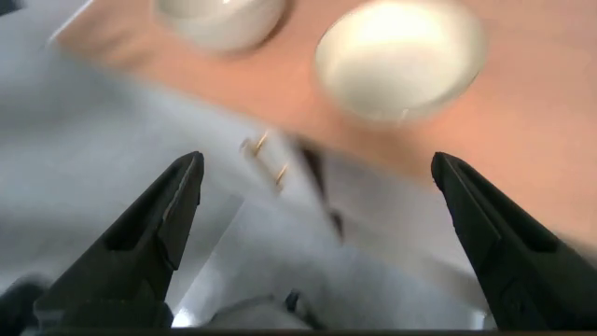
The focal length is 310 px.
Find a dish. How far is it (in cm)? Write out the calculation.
Location: (401, 56)
Opposite edges: (314, 59), (482, 65)
Size in the image = √((482 - 314)² + (65 - 59)²) = 168 px
Real size ≈ 15.1 cm
Distance = focal length × real size / size in the image = 310 × 15.1 / 168 = 27.9 cm
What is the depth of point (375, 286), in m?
0.91
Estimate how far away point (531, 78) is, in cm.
26.8
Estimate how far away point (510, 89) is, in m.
0.27
